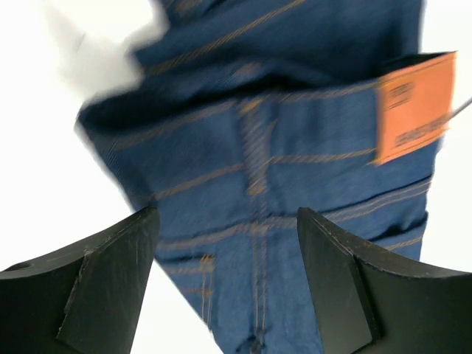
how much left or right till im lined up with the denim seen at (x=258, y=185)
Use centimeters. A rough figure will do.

Compared with the fingertips, the denim seen at (x=258, y=185) sits off to the side by 2 centimeters right.

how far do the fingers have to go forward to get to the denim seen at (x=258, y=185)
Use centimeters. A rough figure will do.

The axial distance from the jaws to the denim seen at (x=258, y=185) is 3 centimeters.

